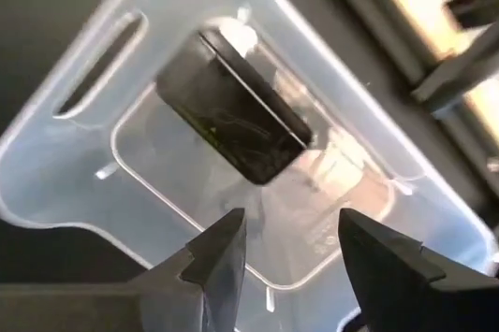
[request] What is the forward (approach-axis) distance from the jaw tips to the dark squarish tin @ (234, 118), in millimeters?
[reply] 91 millimeters
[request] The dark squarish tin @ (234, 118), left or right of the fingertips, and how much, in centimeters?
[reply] Left 3.0 centimeters
